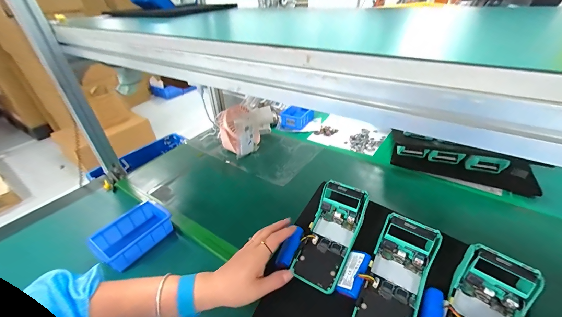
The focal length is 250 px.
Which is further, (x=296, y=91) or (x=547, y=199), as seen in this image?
(x=547, y=199)

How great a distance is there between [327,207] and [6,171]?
96.57 inches

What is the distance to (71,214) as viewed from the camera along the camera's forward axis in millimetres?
639

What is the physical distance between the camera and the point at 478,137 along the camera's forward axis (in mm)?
195

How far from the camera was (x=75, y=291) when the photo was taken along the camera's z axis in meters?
0.292

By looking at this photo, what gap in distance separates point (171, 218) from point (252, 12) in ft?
2.078

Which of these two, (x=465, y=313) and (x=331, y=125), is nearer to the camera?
(x=465, y=313)

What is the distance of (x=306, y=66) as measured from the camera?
0.242 metres

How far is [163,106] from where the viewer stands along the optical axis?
2.555m

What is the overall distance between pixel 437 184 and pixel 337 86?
2.047 feet

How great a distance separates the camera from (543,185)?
62.9cm

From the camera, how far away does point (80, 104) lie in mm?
716

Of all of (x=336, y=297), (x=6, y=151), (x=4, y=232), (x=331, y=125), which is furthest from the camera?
(x=6, y=151)

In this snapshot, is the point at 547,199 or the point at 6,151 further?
the point at 6,151

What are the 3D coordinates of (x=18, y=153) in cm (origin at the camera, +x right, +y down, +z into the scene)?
(-187.0, -3.5, 177.6)

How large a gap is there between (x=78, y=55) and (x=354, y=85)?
592 mm

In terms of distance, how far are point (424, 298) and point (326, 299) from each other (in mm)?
133

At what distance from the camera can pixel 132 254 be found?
1.666ft

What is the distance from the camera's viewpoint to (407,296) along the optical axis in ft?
1.176

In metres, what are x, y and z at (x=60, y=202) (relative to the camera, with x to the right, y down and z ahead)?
(-0.573, 0.115, 0.649)

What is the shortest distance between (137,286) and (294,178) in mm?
481

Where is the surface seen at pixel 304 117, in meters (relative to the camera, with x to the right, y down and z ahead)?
(0.093, -0.161, 0.971)

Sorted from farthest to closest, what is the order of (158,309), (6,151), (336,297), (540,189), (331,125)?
(6,151) → (331,125) → (540,189) → (336,297) → (158,309)
